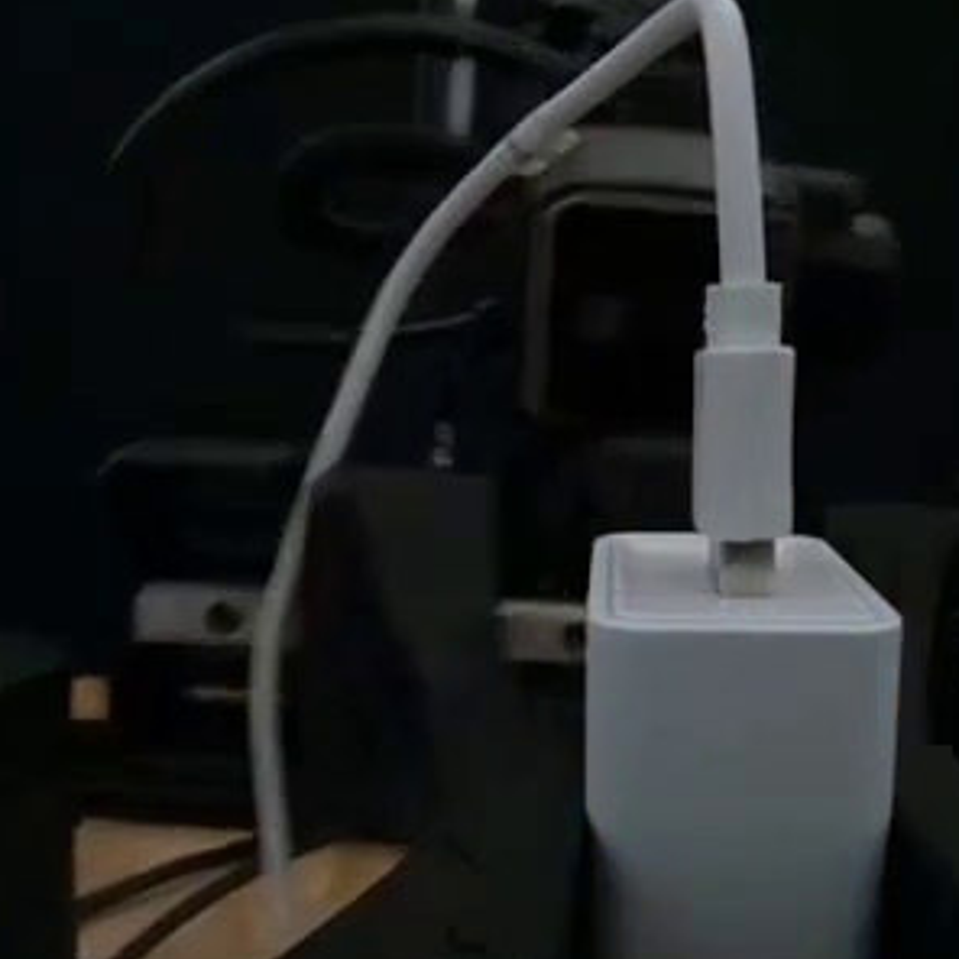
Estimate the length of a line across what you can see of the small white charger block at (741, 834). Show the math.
Actual span ≈ 2.2 cm
Opposite edges: (594, 834), (886, 834)
Span in pixels = 886 - 594 = 292 px
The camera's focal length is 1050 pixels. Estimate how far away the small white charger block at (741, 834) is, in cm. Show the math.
Depth = focal length × actual span / span in pixels = 1050 × 2.2 / 292 = 7.9 cm
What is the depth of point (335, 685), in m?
0.19
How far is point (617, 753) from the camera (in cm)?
7.8
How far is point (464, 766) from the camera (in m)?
0.16
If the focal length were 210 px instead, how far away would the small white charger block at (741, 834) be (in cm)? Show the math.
Depth = focal length × actual span / span in pixels = 210 × 2.2 / 292 = 1.6 cm
